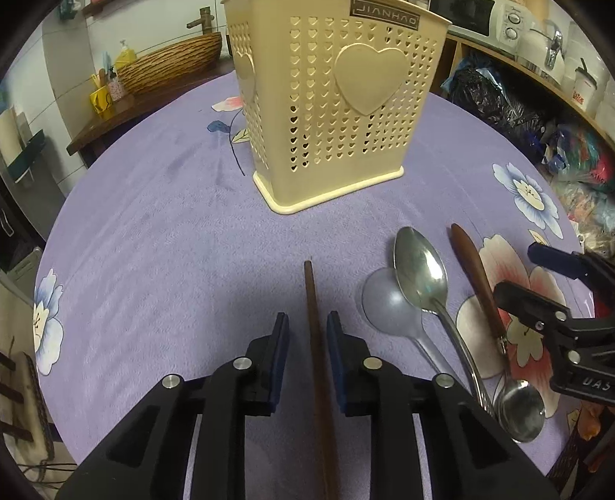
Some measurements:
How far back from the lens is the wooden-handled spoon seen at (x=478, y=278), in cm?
13.6
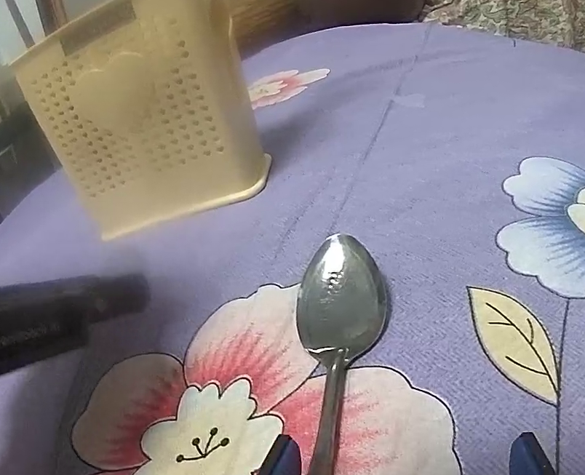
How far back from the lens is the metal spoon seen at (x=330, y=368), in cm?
15.6
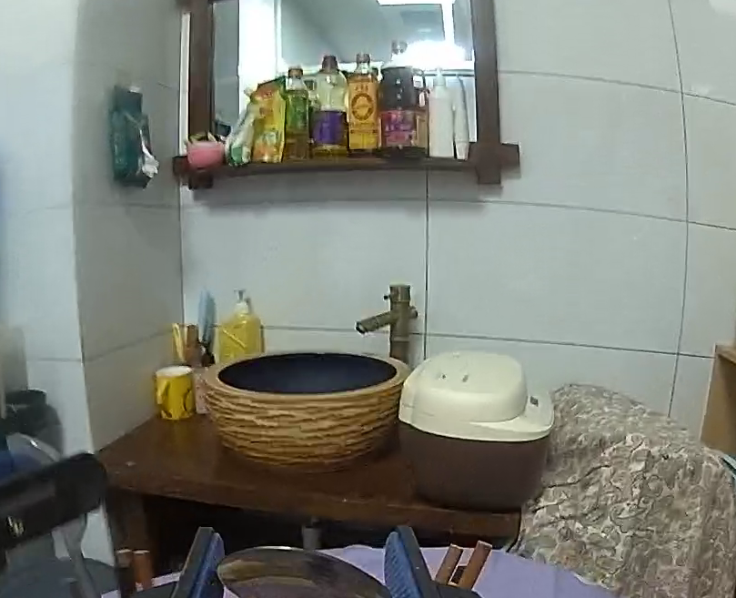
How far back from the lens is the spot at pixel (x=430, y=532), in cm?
78.4
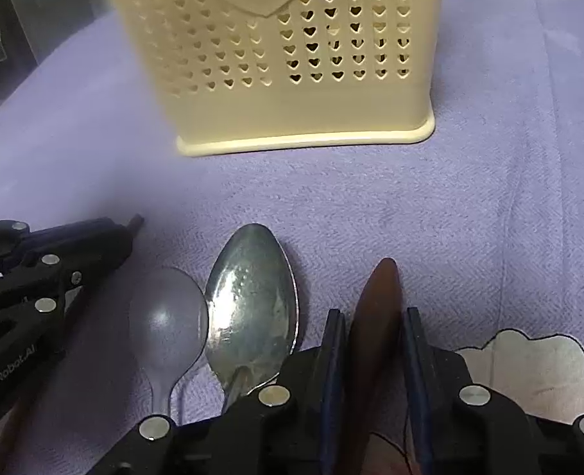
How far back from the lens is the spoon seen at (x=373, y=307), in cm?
11.7
